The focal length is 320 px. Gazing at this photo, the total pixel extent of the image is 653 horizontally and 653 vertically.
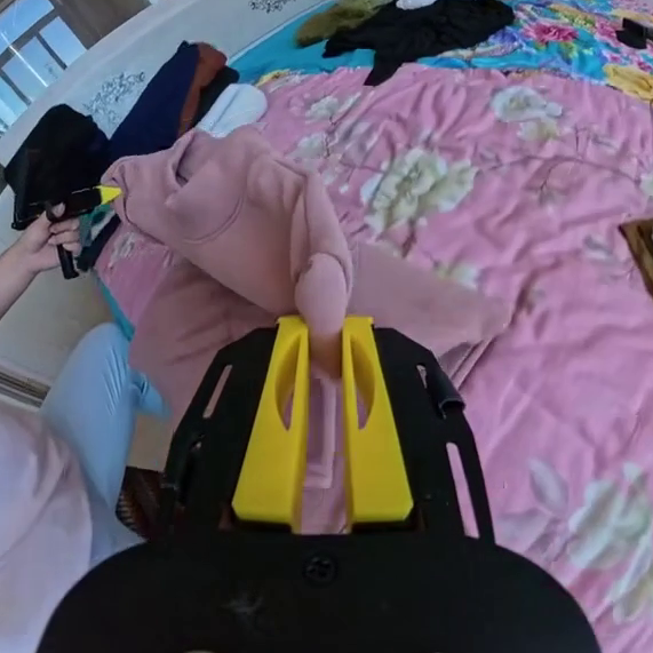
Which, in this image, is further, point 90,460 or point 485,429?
point 90,460

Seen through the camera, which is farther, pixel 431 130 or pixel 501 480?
pixel 431 130

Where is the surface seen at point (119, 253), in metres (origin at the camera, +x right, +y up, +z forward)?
(-0.527, 0.183, 0.701)

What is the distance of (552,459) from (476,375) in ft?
0.34

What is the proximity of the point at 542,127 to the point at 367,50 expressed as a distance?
25.03 inches

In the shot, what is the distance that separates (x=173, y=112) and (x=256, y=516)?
2.520 feet

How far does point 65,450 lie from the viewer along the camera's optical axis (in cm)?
37.6

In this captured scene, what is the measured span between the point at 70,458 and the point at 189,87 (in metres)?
0.74

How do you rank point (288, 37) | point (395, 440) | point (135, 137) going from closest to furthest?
point (395, 440), point (135, 137), point (288, 37)

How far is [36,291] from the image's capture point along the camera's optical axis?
1.14 m

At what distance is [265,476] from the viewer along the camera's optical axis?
0.07 metres

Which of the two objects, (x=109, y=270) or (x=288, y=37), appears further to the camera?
(x=288, y=37)

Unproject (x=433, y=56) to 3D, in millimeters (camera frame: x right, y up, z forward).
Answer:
(260, 637, 572)

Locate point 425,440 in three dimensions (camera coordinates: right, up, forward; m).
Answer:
(0.024, -0.028, 0.072)

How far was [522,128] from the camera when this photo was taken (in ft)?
1.22

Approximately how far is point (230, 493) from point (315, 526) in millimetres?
268

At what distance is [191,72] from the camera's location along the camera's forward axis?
1.715 feet

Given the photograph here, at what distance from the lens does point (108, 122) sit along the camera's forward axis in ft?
3.12

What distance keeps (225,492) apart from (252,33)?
182.0cm

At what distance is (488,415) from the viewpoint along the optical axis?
0.827 feet

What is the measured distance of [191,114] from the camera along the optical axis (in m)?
0.58

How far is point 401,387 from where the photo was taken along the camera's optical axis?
3.42 inches

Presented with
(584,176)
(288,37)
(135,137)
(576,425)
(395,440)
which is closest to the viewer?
(395,440)
